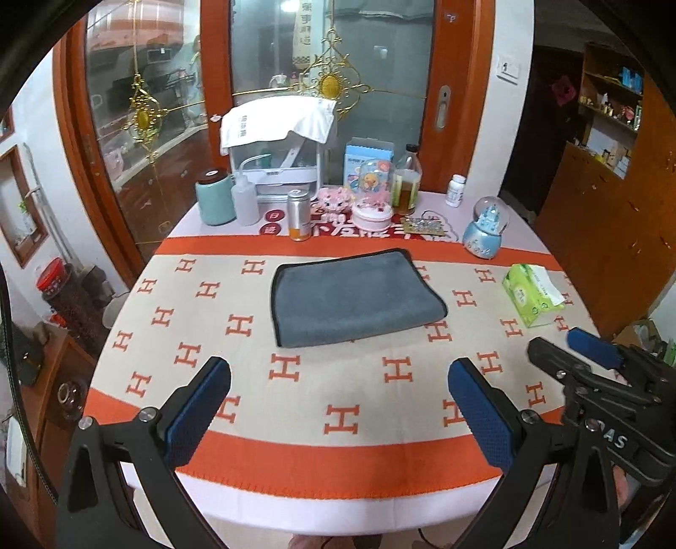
> What distance is the point at (242, 458) from the camera at?
A: 42.0 cm
B: 27.7 cm
B
> Let me know the depth of the point at (342, 203).
A: 62.9 cm
B: 31.0 cm
A
> Taking depth into account, what's the distance between the point at (242, 458) and the point at (342, 203)?
A: 57.9 cm
B: 15.4 cm
C: 29.9 cm
D: 8.0 cm
A
> Depth to the point at (199, 137), please.
A: 72.9 cm
B: 122.2 cm
A
